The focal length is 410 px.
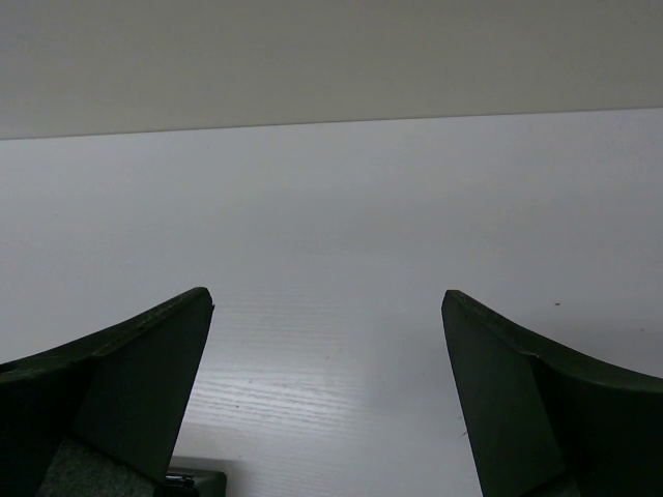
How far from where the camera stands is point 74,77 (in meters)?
0.380

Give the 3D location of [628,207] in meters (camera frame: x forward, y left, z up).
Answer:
(0.352, -0.252, 0.033)

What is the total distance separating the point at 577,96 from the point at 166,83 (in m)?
0.378

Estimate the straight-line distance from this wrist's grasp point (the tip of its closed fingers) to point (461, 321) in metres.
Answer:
0.049

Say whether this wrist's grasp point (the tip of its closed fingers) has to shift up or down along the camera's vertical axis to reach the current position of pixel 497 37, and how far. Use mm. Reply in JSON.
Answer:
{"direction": "up", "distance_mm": 176}

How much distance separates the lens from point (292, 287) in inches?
15.16

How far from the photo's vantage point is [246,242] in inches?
15.99

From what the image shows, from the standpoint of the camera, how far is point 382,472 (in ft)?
1.070

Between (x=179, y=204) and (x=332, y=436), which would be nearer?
(x=332, y=436)

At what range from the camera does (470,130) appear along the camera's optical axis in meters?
0.398

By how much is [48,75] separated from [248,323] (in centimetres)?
30.1

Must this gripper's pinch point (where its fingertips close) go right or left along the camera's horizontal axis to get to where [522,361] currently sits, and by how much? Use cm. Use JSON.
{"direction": "right", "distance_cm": 4.4}

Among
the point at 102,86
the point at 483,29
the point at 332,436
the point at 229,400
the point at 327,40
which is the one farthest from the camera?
the point at 102,86

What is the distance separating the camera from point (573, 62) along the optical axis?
1.057 ft

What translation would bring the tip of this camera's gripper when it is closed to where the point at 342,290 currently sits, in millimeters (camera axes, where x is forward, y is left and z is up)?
(227, -7, -22)

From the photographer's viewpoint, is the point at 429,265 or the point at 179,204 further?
the point at 179,204

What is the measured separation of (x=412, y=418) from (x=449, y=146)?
0.253 m

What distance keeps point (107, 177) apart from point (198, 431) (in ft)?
0.972

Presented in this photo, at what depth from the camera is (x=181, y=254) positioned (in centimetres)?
41.4

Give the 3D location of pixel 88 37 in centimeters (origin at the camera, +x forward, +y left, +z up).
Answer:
(33.0, 20.7, 17.1)

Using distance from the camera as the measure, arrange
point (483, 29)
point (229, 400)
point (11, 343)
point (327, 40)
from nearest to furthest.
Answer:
point (483, 29)
point (327, 40)
point (229, 400)
point (11, 343)

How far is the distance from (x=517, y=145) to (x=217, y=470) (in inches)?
15.83

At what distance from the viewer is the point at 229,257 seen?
405 mm

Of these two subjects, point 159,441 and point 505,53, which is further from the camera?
point 505,53

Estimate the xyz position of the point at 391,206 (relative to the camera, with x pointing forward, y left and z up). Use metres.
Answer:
(0.391, -0.048, 0.037)

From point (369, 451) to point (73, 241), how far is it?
1.239 feet

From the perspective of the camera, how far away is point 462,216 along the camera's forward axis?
1.233 feet
